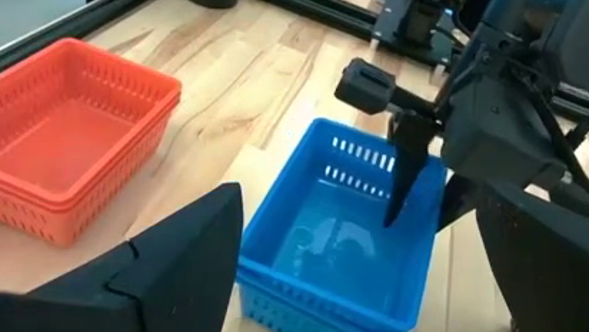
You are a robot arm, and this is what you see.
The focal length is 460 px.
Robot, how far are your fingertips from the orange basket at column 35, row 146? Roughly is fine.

From the fingertips, the distance to the orange basket at column 35, row 146 comes to 358 millimetres.

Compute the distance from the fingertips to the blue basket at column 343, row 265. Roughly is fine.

Straight-line range from the fingertips to the blue basket at column 343, row 265: 271 millimetres.

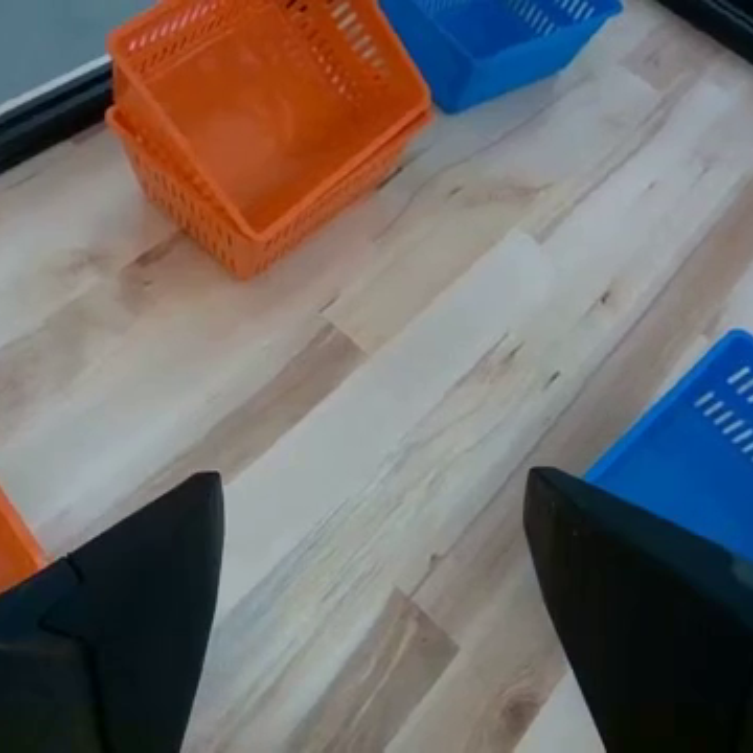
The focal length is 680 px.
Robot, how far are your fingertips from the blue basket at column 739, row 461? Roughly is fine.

From the fingertips, the distance to the blue basket at column 739, row 461 comes to 359 millimetres.

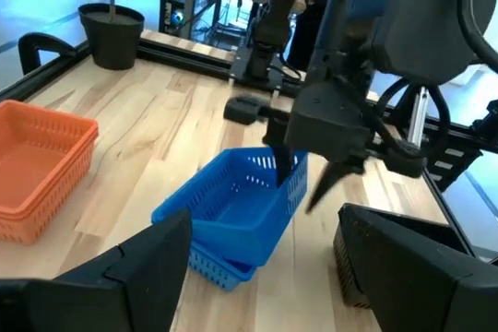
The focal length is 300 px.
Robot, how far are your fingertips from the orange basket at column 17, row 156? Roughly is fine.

From the fingertips, the distance to the orange basket at column 17, row 156 comes to 391 millimetres.

